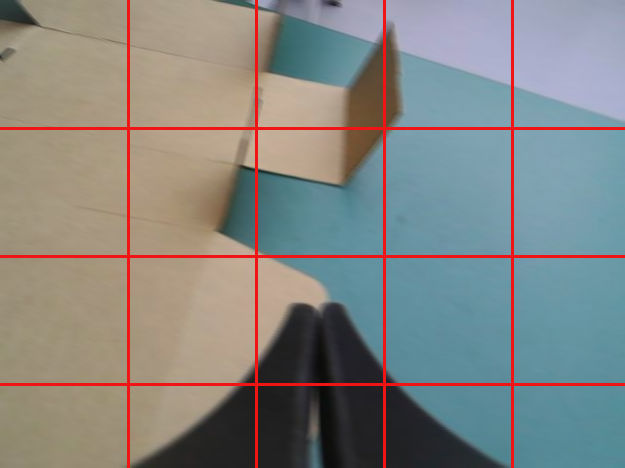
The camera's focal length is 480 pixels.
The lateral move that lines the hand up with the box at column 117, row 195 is 169 millimeters left.
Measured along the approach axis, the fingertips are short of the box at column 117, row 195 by 292 millimeters.
